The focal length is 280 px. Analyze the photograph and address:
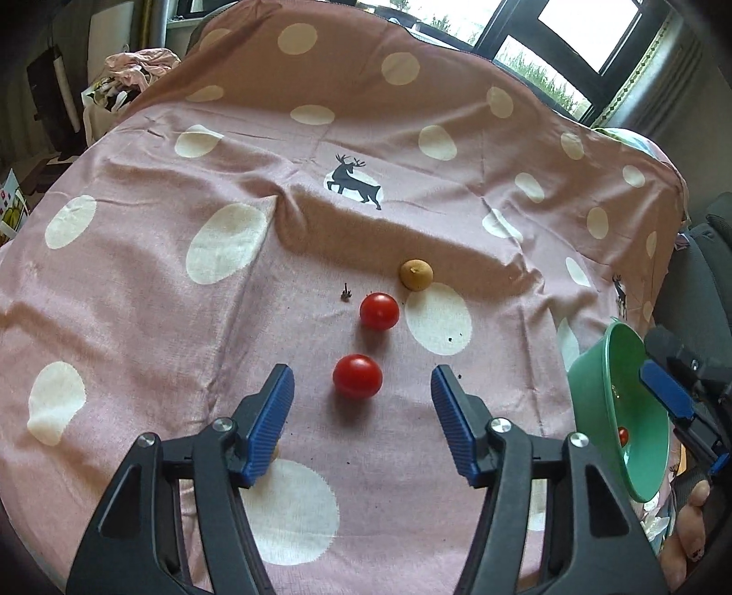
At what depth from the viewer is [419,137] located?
1.195 feet

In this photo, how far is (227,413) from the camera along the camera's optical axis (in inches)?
5.16

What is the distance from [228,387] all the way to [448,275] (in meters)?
0.203

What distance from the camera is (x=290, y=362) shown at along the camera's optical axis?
0.173 meters

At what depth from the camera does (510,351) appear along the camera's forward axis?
22.8 centimetres

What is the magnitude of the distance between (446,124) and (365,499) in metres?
0.486

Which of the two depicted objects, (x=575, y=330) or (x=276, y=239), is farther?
(x=575, y=330)

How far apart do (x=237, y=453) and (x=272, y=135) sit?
1.159 feet

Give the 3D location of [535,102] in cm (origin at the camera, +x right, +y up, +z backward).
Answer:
(35.4, 41.2, -39.7)

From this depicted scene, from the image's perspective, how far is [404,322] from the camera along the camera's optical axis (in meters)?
0.219

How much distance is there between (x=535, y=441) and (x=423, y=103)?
1.584 ft

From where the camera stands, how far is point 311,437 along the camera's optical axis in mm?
151

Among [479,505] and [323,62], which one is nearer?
[479,505]

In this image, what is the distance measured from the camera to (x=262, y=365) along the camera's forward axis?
0.165 meters

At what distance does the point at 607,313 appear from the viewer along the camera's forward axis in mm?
366

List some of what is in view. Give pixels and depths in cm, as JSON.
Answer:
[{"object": "small dark stem", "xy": [346, 291], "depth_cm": 21.1}, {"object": "pink dotted cloth", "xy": [183, 320], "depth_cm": 14.3}, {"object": "green bowl", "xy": [594, 366], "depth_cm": 18.2}, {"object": "red cherry tomato", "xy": [357, 376], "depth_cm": 15.9}, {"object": "small tan fruit", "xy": [416, 274], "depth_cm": 22.5}]

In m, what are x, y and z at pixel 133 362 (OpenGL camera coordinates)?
(-0.147, -0.039, -0.128)
